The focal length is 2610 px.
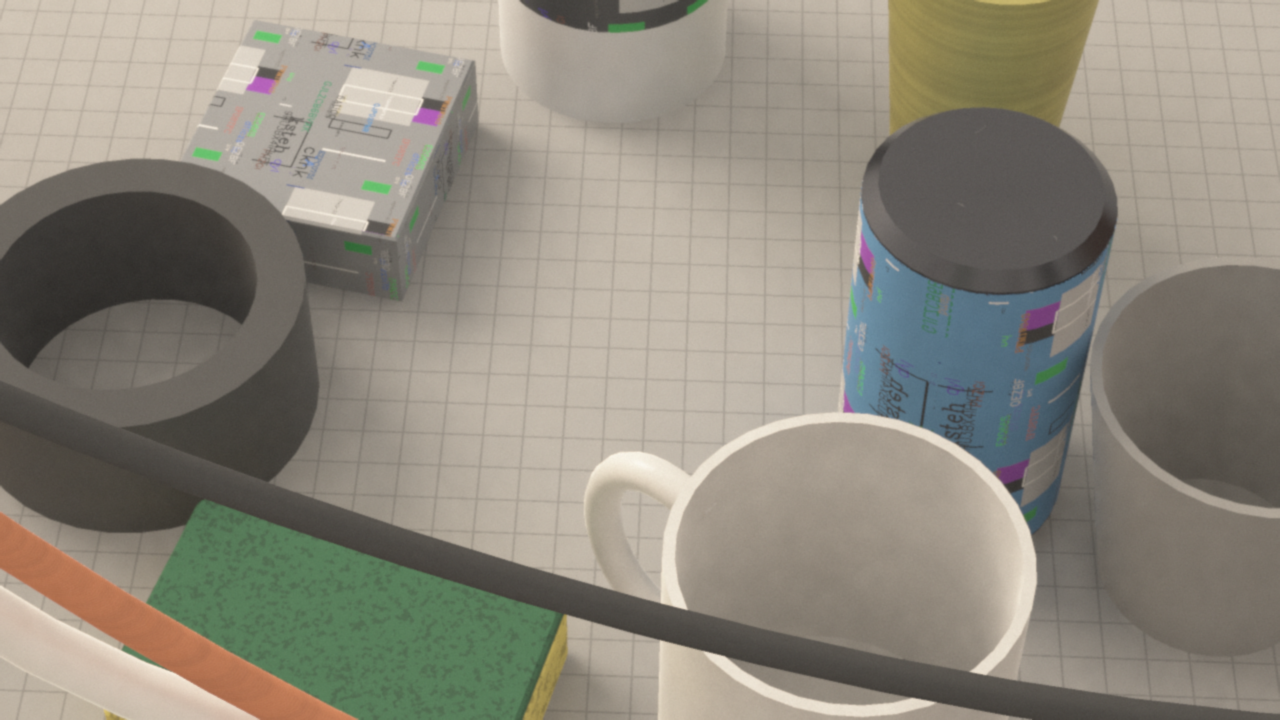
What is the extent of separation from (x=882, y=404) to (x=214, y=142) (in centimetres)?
23.8

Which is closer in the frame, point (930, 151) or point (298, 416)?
point (930, 151)

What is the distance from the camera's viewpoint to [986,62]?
0.75m

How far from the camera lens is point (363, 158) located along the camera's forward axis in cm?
80.5

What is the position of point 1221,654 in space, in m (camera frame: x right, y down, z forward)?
(0.161, 0.081, 0.722)

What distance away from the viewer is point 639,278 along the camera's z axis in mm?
813

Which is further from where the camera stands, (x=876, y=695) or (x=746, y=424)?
(x=746, y=424)

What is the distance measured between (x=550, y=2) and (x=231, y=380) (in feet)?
0.58

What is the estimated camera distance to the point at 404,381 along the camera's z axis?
785 millimetres

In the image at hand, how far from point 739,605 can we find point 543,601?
313mm

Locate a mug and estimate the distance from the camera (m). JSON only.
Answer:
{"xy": [826, 562], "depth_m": 0.695}

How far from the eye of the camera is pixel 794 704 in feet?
1.96

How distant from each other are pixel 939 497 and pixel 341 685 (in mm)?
163

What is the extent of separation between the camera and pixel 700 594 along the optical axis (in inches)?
26.62

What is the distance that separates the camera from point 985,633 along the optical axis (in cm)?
67.1

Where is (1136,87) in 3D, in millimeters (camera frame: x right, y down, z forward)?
(165, -91, 870)

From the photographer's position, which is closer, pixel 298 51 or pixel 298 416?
pixel 298 416

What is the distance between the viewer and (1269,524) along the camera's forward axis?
0.66 meters

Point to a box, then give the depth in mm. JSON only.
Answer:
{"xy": [343, 146], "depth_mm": 808}
